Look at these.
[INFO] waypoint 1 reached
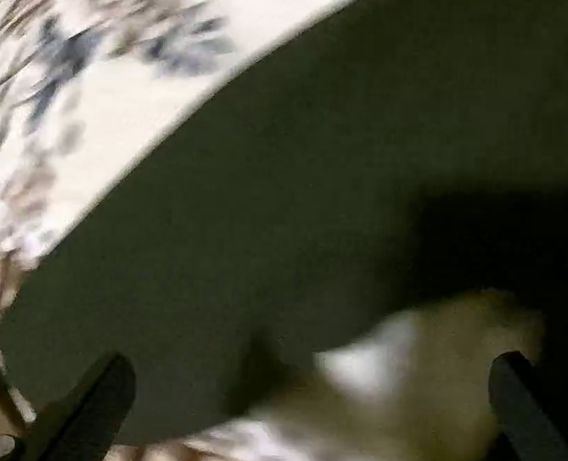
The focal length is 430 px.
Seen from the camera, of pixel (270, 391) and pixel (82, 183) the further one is pixel (82, 183).
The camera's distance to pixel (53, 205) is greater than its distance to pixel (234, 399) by 8.8 centimeters.
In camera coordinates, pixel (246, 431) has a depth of 20.7 centimeters.
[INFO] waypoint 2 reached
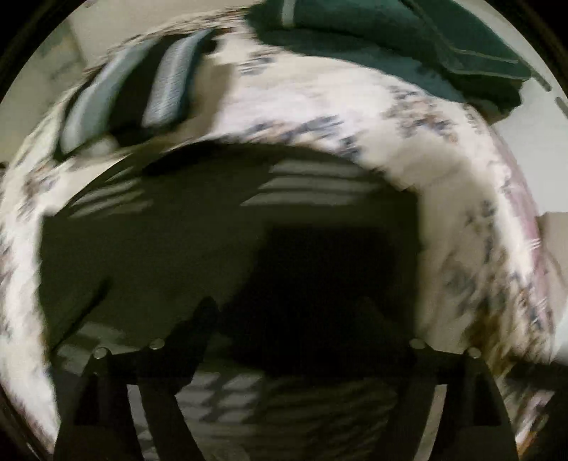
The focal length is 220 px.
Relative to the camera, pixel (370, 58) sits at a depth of 27.3 centimeters.
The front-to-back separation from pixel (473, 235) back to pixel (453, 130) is 7.9 centimeters.
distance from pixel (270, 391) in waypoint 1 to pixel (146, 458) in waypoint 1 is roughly 9.8 centimeters
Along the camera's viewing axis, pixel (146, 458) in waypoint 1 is 22.7 centimeters out.
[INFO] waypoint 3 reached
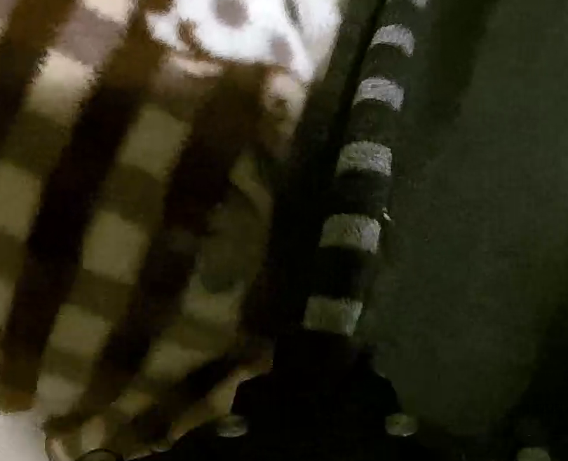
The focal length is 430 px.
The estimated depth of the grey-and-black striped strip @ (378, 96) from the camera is 12.1 centimeters.
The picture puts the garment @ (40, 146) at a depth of 10.5 centimeters.
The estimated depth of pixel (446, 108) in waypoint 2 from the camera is 29.6 centimeters.
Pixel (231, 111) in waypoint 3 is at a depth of 12.9 centimeters.
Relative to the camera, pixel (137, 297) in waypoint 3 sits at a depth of 12.8 centimeters.
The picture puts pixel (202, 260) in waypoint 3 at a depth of 13.5 centimeters.
